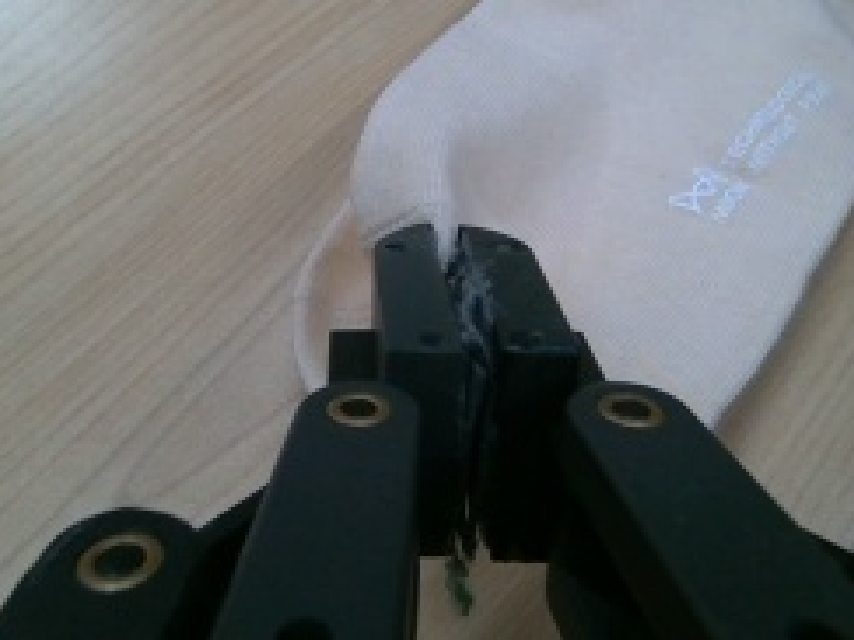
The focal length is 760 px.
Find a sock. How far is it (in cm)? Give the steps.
Location: (642, 117)
Opposite edges: (463, 19), (822, 251)
Size in pixels = √((822 - 463)² + (251 - 19)²) = 427 px
Real size ≈ 8.3 cm
Depth = focal length × real size / size in pixels = 760 × 8.3 / 427 = 14.8 cm
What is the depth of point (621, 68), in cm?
15.2
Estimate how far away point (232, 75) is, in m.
0.181
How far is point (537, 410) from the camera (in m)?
0.079
